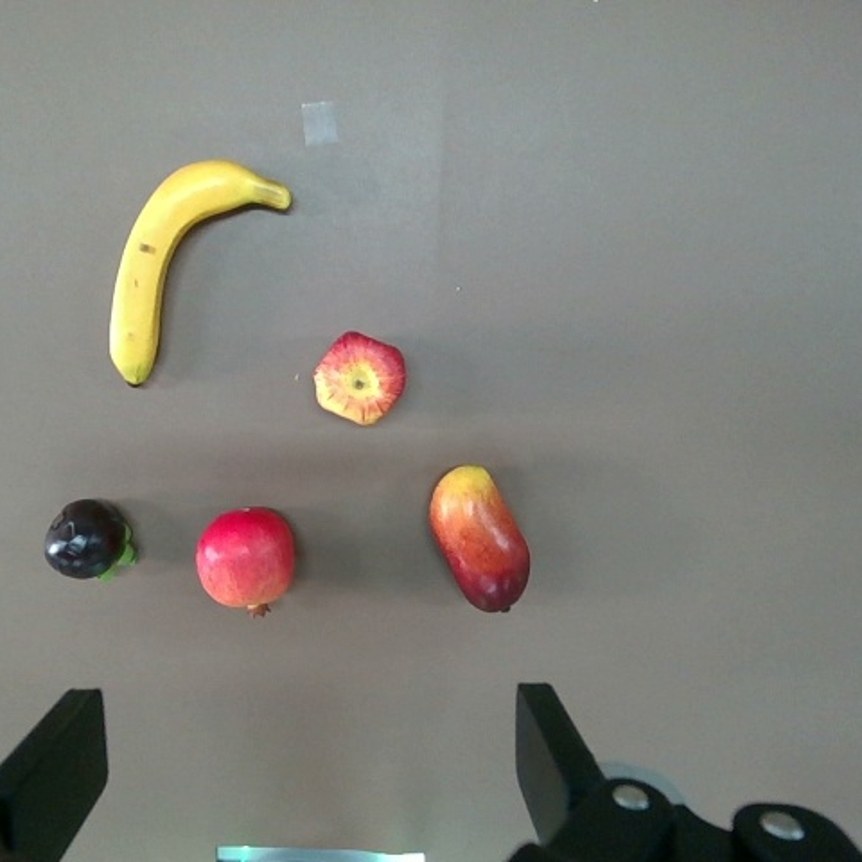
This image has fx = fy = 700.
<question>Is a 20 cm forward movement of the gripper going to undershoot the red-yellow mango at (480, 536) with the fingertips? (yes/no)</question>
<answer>Yes.</answer>
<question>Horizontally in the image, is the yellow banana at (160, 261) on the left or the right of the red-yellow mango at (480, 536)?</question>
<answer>Left.</answer>
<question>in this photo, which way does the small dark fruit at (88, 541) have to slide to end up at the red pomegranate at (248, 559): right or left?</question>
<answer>Right.</answer>
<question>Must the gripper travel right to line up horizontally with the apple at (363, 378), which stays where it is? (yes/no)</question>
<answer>Yes.</answer>
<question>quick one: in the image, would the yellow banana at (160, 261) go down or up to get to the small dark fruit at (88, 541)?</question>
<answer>Down.</answer>
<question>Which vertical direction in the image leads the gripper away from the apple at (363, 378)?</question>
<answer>Down.</answer>
